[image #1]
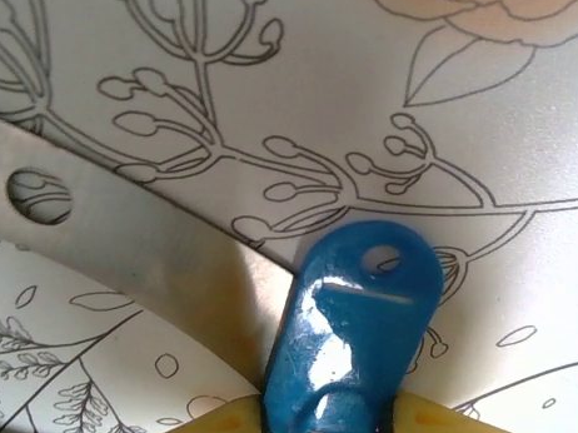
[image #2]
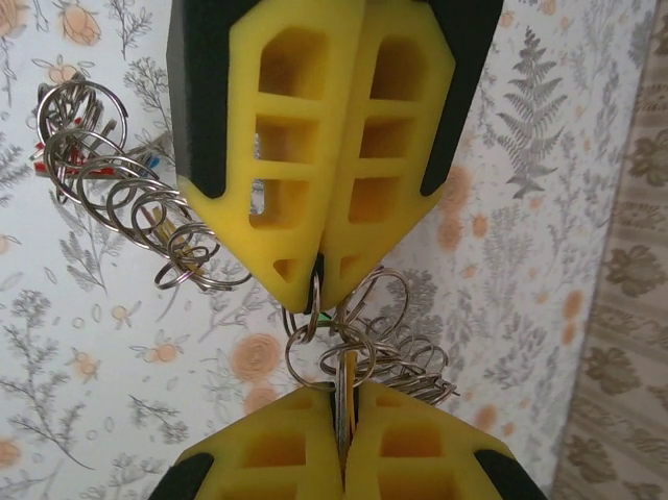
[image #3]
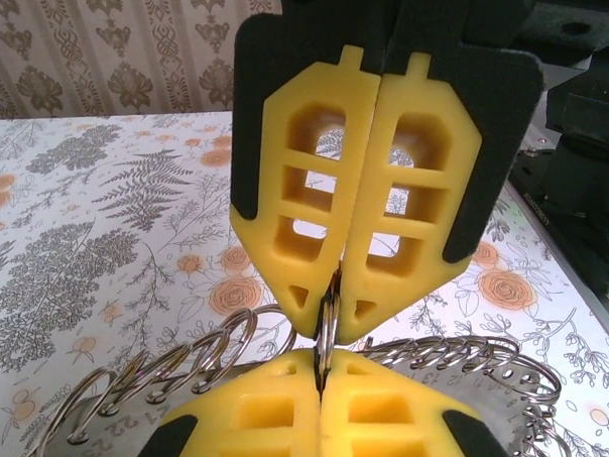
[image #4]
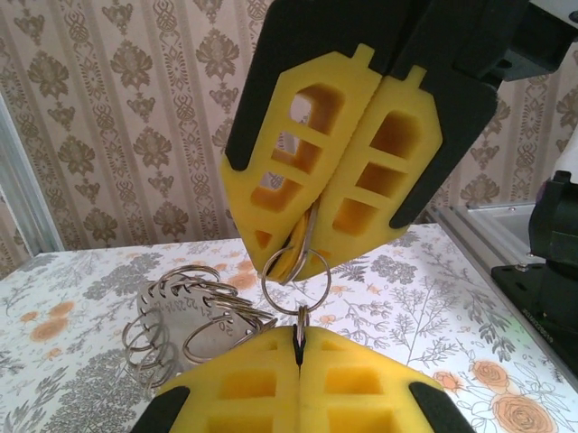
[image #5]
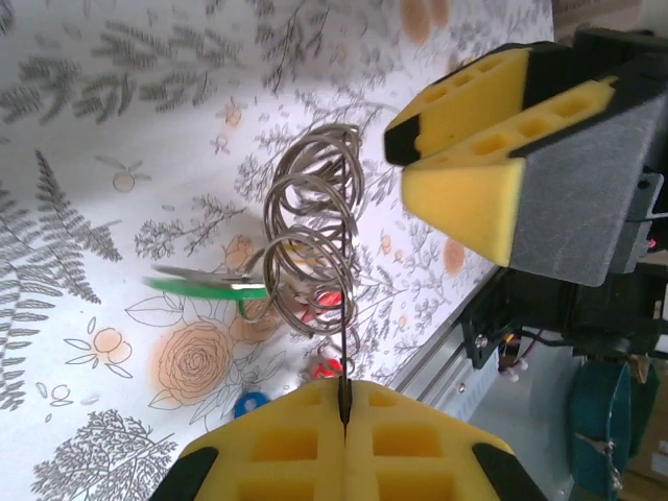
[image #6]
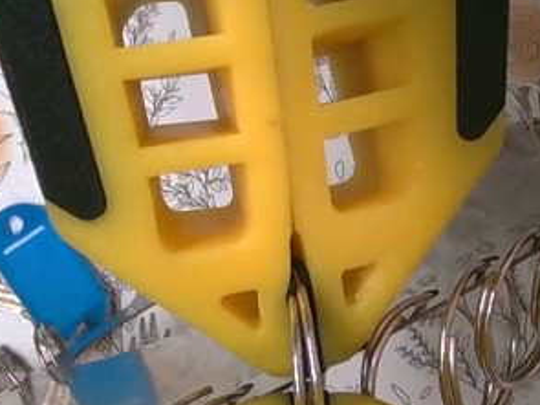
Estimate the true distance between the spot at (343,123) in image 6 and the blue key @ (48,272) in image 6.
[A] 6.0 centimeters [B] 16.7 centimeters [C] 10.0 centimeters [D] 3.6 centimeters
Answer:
[B]
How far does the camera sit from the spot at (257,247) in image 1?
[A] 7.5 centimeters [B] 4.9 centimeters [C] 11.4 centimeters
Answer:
[A]
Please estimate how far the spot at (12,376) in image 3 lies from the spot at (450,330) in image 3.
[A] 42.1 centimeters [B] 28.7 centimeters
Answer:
[B]
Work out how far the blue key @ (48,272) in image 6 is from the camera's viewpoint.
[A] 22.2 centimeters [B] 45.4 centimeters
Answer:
[A]
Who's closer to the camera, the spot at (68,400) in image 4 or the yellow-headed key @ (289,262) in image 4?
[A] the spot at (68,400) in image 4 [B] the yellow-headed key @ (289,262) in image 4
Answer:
[B]
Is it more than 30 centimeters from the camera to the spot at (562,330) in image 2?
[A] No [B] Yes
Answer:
[B]
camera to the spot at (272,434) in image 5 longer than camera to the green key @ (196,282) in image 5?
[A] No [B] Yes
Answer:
[A]
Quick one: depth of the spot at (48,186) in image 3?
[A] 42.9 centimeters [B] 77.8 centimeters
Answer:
[A]
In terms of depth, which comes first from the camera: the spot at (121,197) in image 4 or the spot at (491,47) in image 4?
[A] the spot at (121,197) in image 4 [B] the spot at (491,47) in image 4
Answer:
[B]
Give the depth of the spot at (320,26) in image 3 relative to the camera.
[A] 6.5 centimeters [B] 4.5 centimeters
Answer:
[A]
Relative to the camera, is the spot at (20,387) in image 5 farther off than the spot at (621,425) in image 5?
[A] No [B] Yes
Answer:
[A]
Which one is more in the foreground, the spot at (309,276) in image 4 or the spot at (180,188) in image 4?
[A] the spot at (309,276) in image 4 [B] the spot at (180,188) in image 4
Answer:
[A]
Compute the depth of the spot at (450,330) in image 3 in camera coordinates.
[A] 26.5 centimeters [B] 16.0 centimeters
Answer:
[A]
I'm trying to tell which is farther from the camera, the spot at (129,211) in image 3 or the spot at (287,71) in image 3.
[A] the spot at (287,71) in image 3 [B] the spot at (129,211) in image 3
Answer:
[B]
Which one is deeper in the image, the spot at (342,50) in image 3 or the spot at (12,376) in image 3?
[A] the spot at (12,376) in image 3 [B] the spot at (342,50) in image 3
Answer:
[A]
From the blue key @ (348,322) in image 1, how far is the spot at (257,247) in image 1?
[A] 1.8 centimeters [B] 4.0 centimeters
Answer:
[A]
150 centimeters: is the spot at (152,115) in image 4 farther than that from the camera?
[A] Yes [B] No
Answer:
[B]
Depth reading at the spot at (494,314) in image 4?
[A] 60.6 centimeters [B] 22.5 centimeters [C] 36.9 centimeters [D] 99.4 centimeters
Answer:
[C]
